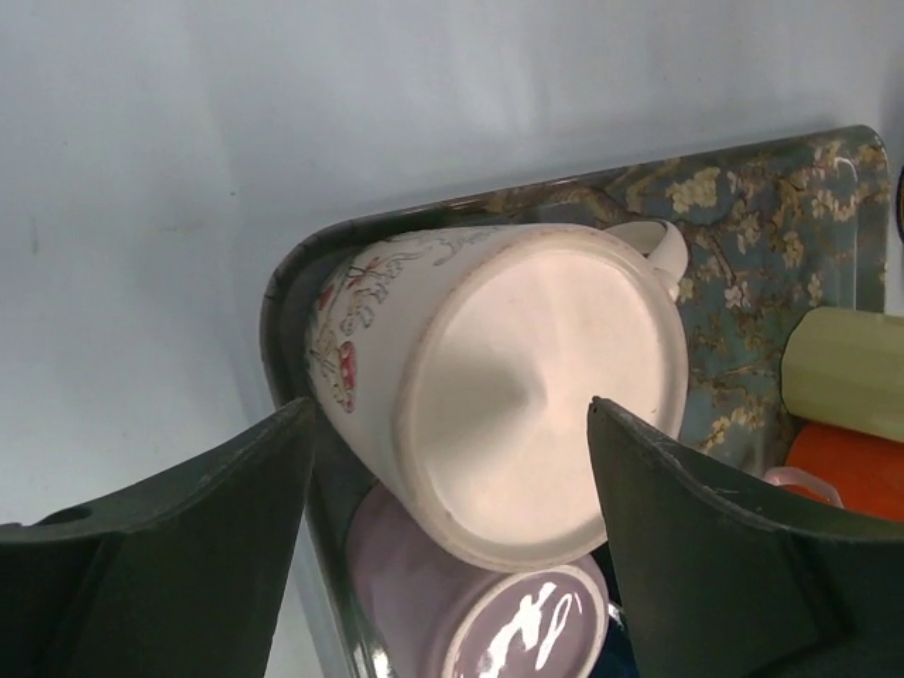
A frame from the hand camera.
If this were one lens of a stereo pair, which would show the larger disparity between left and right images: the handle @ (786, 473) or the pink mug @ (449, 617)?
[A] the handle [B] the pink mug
B

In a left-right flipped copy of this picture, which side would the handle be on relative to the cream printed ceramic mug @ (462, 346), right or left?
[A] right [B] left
B

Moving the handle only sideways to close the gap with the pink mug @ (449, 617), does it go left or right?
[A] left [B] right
A

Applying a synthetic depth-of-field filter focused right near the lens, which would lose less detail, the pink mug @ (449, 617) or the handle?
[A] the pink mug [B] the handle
A

